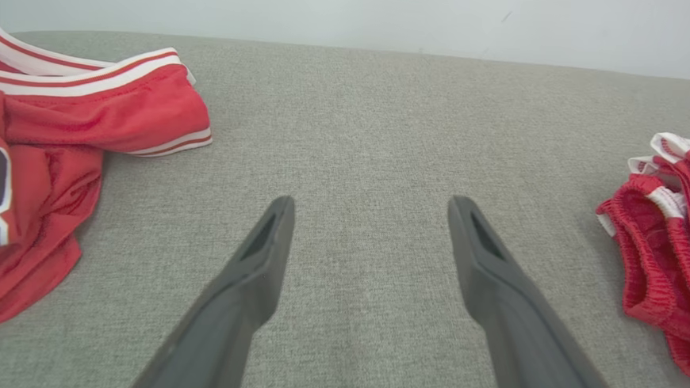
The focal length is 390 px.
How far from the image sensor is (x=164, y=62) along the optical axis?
242 millimetres

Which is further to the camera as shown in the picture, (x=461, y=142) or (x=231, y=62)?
(x=231, y=62)

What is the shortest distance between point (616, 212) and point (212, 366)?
228mm

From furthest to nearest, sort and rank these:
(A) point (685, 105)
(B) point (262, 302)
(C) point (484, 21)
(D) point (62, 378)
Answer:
(C) point (484, 21), (A) point (685, 105), (D) point (62, 378), (B) point (262, 302)

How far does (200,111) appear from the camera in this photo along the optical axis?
228 millimetres

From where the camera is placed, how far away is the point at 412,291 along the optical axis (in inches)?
7.78

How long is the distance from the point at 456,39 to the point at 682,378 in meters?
0.493

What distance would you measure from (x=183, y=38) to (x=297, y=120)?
7.57 inches

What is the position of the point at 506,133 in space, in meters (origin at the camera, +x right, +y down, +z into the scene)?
(0.128, -0.048, 0.296)

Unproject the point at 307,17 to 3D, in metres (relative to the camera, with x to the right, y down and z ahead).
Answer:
(-0.053, -0.243, 0.512)

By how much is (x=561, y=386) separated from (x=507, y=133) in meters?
0.270

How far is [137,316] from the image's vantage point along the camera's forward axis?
0.178 m

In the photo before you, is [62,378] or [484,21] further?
[484,21]

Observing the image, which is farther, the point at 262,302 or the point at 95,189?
the point at 95,189

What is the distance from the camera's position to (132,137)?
213 mm

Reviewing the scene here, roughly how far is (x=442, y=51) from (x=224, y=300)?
0.573 metres

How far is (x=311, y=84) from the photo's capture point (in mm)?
317

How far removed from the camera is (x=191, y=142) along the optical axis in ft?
0.787

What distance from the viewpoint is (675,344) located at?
19.2 cm

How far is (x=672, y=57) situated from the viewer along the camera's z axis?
609mm

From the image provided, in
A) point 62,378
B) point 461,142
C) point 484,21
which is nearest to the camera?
point 62,378

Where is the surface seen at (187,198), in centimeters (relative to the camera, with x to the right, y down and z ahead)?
(-8.9, 0.2, 22.1)

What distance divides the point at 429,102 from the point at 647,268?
0.623 ft
